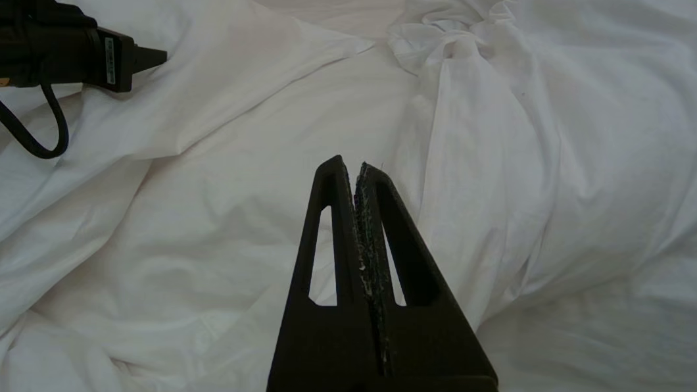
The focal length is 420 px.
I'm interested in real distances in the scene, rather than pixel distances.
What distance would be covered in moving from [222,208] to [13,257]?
0.710ft

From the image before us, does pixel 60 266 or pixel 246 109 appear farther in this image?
pixel 246 109

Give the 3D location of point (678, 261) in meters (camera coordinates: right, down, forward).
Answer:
(0.291, 0.058, 0.392)

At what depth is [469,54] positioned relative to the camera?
16.24 inches

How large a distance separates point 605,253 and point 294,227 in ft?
0.859

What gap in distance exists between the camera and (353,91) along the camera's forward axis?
495mm

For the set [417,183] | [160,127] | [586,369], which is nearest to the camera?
[417,183]

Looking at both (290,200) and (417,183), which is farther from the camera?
(290,200)

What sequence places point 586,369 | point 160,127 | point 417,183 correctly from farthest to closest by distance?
point 586,369
point 160,127
point 417,183

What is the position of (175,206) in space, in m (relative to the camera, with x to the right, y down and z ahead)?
(-0.165, 0.010, 0.398)

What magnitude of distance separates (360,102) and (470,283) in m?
0.244

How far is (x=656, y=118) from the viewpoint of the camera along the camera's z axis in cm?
36.1

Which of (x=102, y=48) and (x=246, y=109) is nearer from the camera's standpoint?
(x=102, y=48)

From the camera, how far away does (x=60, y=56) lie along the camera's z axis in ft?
1.065

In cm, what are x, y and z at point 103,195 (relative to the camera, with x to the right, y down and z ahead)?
(-23.1, 0.0, 38.7)

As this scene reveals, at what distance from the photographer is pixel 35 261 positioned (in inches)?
15.50

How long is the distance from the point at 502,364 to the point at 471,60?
0.313m

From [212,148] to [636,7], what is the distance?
41.9 centimetres

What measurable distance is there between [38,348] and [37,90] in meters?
0.255

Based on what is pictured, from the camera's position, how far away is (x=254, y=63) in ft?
1.744

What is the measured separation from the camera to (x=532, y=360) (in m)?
0.456

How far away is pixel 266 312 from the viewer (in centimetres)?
38.3

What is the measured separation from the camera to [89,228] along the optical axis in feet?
1.239
